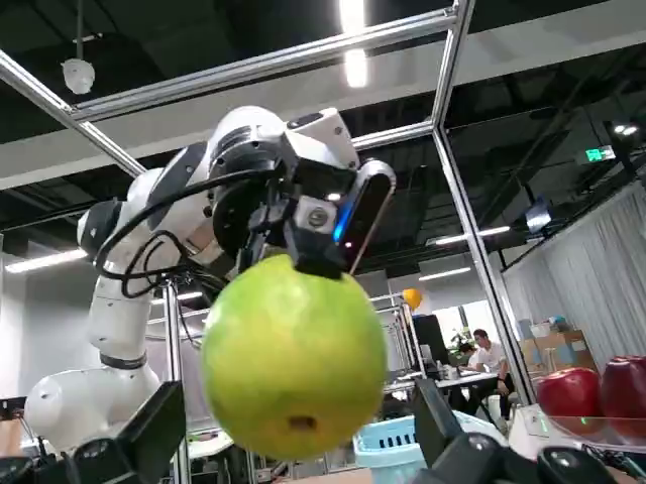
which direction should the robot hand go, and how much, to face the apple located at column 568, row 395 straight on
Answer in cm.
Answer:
29.7 cm to the right / 16.0 cm down.
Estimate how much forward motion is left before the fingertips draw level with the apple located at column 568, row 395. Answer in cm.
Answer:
Approximately 28.9 cm.
